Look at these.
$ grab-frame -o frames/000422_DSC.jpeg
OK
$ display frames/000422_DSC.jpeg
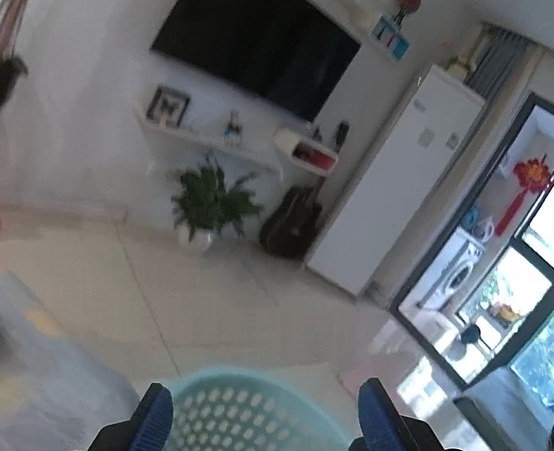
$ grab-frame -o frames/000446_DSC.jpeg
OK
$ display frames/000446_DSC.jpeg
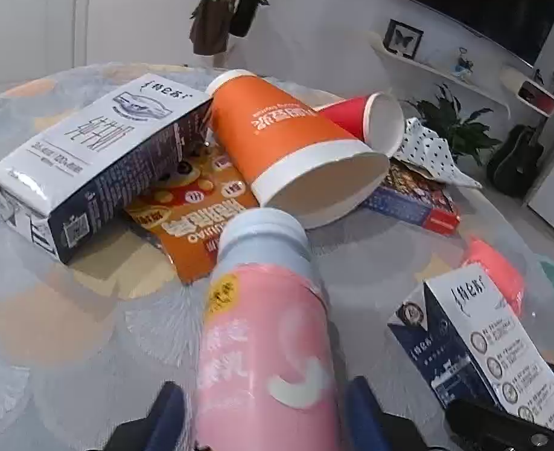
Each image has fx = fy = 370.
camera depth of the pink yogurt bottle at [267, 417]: 0.09 metres
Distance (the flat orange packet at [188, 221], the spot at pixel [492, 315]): 0.16 metres
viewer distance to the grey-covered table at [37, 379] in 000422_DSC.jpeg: 0.19 metres
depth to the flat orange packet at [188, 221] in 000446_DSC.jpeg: 0.19 metres
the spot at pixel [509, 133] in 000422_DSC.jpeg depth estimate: 2.37 metres
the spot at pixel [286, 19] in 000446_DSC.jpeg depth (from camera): 1.56 metres
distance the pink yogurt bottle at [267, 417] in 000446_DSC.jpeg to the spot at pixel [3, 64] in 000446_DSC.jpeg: 2.16 metres
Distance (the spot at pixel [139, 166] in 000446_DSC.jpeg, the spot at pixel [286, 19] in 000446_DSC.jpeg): 1.68 metres
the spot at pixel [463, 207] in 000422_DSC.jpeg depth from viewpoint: 2.57 metres
